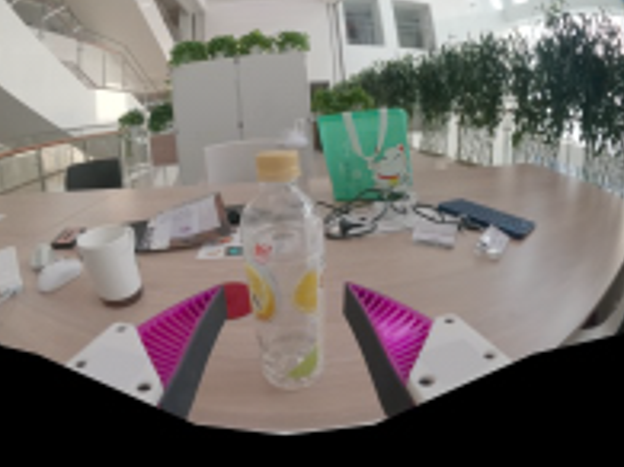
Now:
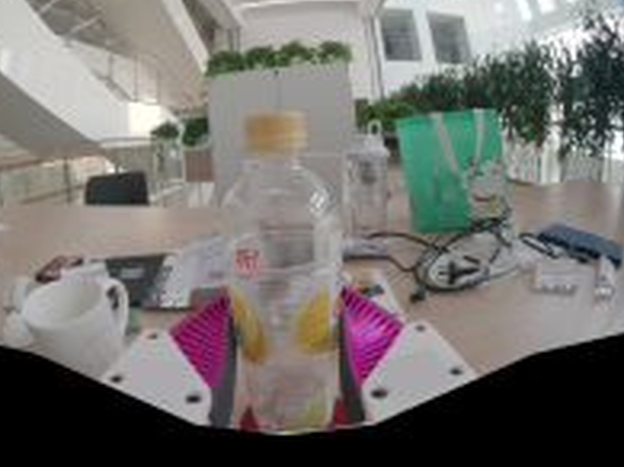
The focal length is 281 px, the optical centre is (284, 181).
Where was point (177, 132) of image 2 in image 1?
[143, 119]
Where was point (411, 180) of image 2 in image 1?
[329, 162]
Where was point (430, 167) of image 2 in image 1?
[342, 153]
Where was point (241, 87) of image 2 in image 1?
[203, 75]
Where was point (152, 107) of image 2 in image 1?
[118, 93]
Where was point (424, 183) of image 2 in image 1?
[337, 165]
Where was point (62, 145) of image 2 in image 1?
[33, 136]
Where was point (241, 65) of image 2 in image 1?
[203, 54]
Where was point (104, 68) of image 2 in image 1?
[72, 58]
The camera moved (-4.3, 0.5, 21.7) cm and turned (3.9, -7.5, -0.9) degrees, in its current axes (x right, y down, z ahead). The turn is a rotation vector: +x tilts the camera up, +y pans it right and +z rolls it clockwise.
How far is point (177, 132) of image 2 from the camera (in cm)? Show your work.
Same point in image 1: (143, 119)
Lens distortion: too large to triangulate
Depth by eye: about 324.8 cm
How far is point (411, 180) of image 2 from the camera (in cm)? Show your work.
Same point in image 1: (329, 162)
Lens distortion: too large to triangulate
Depth by eye: about 56.2 cm
